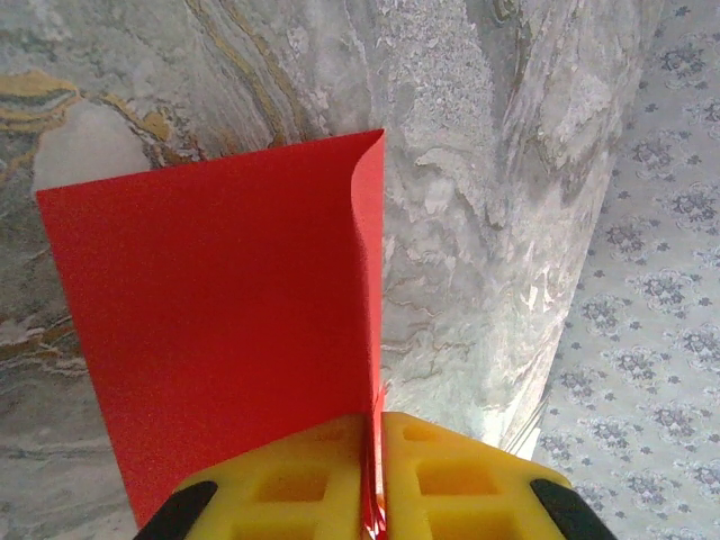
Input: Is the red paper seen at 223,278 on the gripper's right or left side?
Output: left
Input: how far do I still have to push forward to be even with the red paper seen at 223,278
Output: 18 millimetres
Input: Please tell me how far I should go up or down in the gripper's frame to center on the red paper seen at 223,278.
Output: 28 millimetres up
